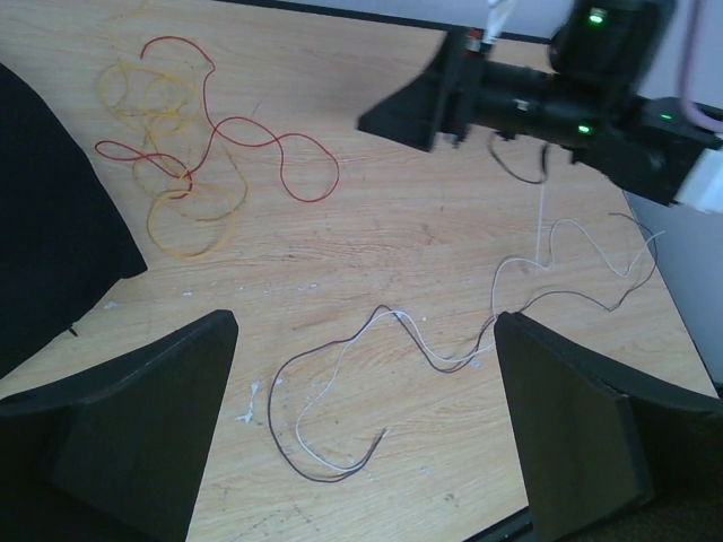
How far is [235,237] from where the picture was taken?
1.554ft

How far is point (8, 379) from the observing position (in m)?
0.355

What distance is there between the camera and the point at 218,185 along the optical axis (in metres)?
0.486

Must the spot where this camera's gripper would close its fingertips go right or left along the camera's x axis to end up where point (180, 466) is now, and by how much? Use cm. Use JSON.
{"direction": "left", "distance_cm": 3.8}

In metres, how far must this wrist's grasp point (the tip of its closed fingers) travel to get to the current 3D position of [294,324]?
0.327

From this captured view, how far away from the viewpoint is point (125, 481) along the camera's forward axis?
83 millimetres

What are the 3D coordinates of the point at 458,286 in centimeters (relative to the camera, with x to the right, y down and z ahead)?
(12.4, 1.8, 57.2)

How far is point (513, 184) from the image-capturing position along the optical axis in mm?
681

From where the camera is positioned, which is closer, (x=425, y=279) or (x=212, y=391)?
(x=212, y=391)

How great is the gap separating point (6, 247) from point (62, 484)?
1.226 feet

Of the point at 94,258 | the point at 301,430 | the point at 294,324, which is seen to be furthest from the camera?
the point at 294,324

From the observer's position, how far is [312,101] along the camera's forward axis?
1.895 ft

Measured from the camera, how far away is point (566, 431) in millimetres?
95

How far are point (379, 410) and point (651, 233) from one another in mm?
683

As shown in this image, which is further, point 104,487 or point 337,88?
point 337,88

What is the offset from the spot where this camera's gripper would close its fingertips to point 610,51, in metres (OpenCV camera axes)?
(0.186, -0.178, 0.167)

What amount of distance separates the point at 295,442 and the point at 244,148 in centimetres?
32.9

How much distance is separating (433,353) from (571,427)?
43.7cm

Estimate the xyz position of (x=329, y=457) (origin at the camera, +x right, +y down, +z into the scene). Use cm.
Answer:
(-3.2, 18.4, 43.5)

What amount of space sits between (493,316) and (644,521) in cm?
52.0

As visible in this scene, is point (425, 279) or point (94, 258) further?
point (425, 279)

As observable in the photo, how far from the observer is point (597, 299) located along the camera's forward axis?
2.194ft

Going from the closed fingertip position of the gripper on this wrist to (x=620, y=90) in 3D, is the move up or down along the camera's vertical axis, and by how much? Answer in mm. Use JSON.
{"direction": "up", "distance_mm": 154}

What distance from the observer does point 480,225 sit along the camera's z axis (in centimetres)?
62.4

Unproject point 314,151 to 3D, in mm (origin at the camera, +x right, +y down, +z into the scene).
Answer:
(-59, -150, 553)

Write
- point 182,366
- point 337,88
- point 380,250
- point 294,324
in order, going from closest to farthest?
point 182,366
point 294,324
point 380,250
point 337,88

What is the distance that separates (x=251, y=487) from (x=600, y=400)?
1.278 feet
